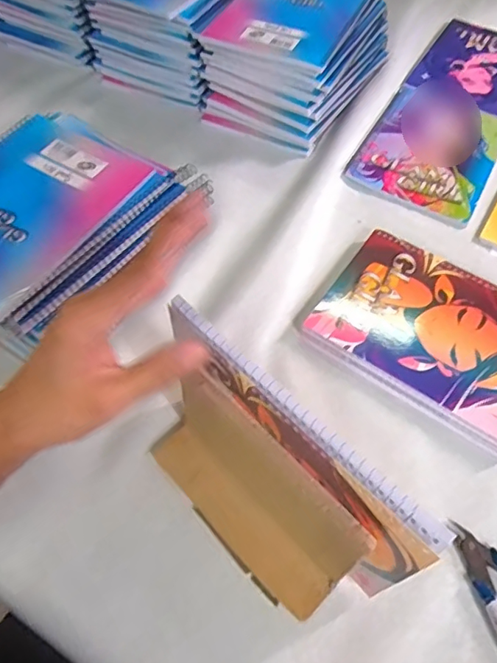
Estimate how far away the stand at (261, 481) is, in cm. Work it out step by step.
Endpoints: (182, 383), (361, 559)
Actual size ~ 16.9 cm
Size in the image = sqrt((361 - 182)**2 + (559 - 383)**2) = 251 px
Focal length ~ 520 px
Depth = focal length * actual size / size in the image = 520 * 16.9 / 251 = 35.0 cm
